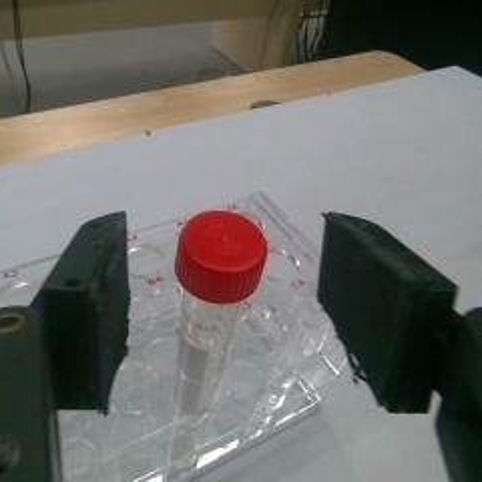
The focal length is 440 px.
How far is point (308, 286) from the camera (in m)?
0.166
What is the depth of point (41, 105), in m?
1.714
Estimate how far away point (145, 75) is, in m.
1.955
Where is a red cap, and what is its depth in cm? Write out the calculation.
Location: (219, 260)
Edges: (220, 211), (220, 302)
Apparent size = 302 - 211 = 91 px
Physical size: about 2.2 cm
Depth = focal length * physical size / apparent size = 440 * 2.2 / 91 = 10.6 cm
